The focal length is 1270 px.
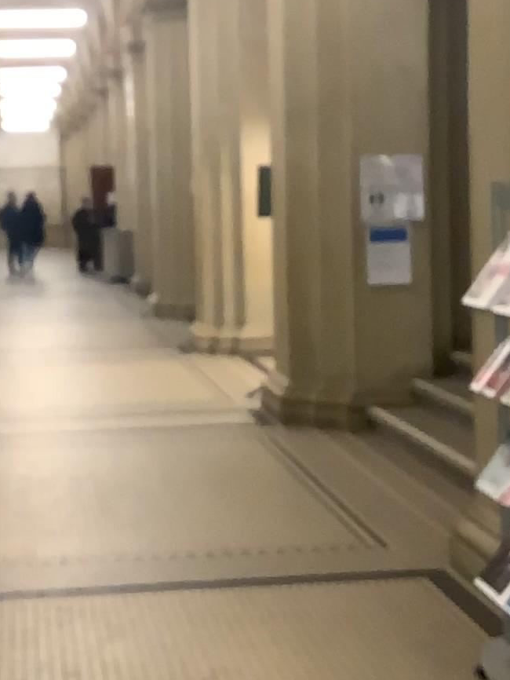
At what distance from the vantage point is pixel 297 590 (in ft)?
16.4

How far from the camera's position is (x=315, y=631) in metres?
4.57

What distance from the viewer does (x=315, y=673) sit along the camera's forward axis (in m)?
4.21

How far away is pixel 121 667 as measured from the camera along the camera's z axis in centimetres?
424
